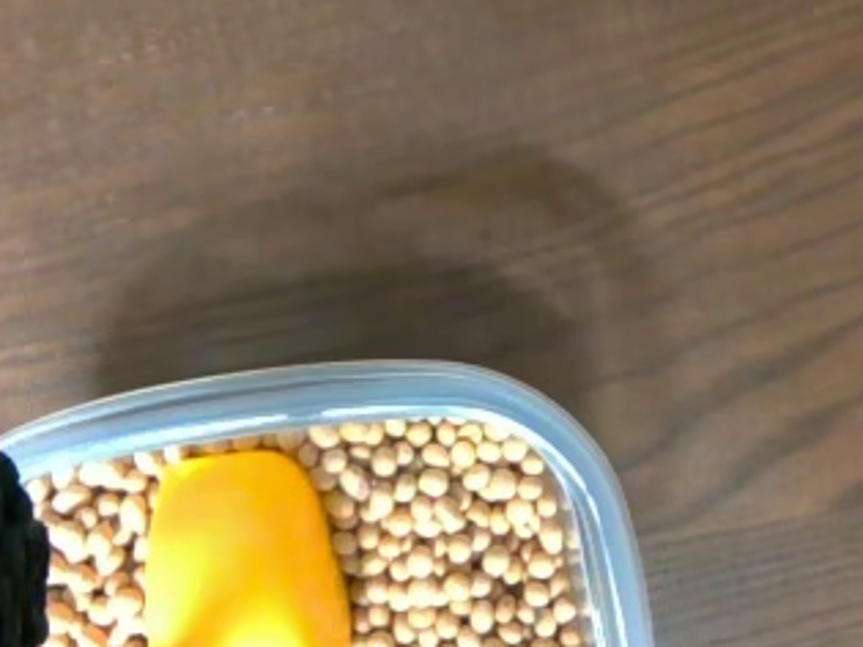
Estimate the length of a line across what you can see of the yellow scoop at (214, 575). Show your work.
Physical size: about 4.2 cm
Endpoints: (146, 575), (341, 575)
Size in the image = 341 - 146 = 195 px
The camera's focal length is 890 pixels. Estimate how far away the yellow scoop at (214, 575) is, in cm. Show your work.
Distance = focal length * physical size / size in the image = 890 * 4.2 / 195 = 19.2 cm
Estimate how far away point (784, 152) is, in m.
0.256
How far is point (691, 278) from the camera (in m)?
0.256
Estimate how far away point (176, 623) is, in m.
0.176
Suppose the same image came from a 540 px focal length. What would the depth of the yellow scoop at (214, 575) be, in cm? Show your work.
Distance = focal length * physical size / size in the image = 540 * 4.2 / 195 = 11.6 cm
